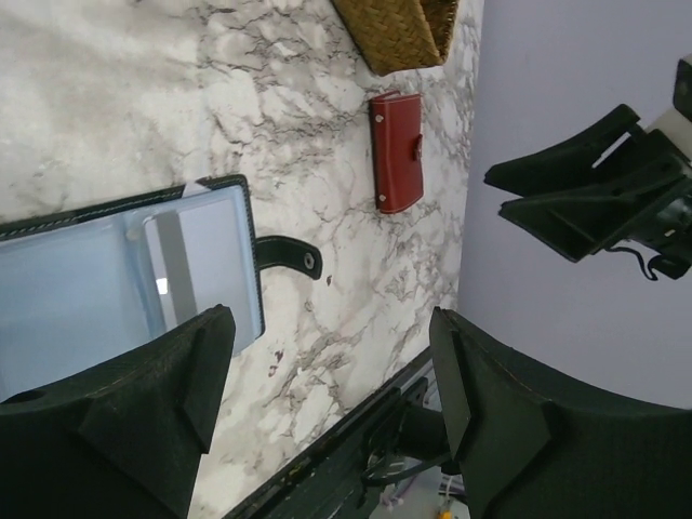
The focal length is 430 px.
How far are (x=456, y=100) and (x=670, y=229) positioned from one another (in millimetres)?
361

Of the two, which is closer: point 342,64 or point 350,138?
point 342,64

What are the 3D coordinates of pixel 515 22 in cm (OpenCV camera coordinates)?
(27.4, -40.2, 69.4)

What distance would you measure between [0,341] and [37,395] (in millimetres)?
105

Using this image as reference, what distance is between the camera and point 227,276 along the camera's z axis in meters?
0.234

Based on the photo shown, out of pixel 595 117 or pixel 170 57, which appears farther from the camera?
pixel 595 117

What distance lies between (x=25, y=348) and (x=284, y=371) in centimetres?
17.7

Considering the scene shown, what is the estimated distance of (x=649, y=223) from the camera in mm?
341

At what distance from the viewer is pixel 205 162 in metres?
0.224

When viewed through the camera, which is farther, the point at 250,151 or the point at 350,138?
the point at 350,138

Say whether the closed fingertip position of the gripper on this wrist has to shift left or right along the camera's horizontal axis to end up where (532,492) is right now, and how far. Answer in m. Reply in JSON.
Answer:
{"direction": "right", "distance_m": 0.038}

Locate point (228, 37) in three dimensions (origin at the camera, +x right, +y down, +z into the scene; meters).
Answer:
(-0.065, -0.123, 0.227)

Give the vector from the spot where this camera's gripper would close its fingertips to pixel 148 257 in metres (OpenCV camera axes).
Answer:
(-0.084, -0.022, 0.042)

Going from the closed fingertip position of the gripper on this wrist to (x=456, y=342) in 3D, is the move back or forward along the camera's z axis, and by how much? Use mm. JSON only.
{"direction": "back", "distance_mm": 31}

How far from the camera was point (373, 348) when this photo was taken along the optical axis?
0.452 meters

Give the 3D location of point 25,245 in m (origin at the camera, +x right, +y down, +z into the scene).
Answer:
(-0.118, -0.007, 0.153)

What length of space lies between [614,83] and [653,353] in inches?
16.60

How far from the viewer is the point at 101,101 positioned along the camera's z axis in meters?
0.172

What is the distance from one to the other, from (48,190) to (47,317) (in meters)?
0.049

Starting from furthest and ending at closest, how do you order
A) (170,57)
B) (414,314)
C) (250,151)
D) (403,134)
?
(414,314)
(403,134)
(250,151)
(170,57)

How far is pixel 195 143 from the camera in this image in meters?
0.216

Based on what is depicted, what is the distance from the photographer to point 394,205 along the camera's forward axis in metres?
0.407

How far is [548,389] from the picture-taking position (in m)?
0.078

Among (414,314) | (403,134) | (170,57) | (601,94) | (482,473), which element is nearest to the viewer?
(482,473)

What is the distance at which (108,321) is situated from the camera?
0.186 meters

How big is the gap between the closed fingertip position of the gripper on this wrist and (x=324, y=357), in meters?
0.222

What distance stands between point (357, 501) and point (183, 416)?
414 millimetres
